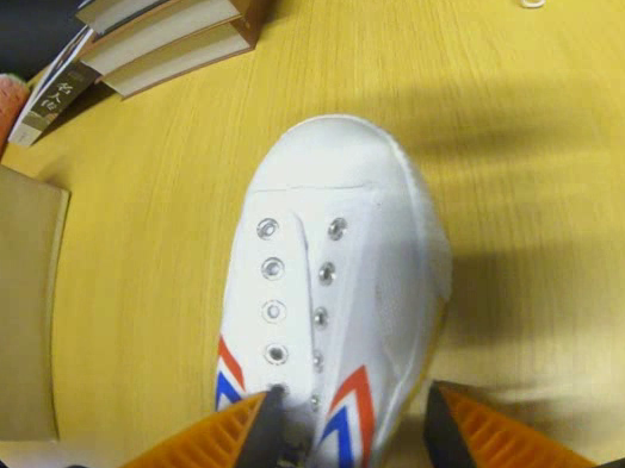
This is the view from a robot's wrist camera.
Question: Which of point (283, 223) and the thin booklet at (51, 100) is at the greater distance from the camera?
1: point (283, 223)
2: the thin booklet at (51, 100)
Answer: 2

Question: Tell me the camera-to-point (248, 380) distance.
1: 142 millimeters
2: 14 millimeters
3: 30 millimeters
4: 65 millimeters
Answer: 1

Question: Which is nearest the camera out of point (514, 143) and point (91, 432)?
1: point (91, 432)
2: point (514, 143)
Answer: 2

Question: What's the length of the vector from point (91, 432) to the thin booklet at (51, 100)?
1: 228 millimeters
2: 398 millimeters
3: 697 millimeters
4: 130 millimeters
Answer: 2

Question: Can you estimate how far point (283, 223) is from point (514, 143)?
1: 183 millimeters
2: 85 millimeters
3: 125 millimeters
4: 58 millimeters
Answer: 3

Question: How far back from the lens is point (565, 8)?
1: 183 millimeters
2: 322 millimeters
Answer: 1

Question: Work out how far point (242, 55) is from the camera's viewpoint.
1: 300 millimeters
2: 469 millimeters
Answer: 1

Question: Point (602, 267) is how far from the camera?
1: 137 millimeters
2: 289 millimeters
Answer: 1

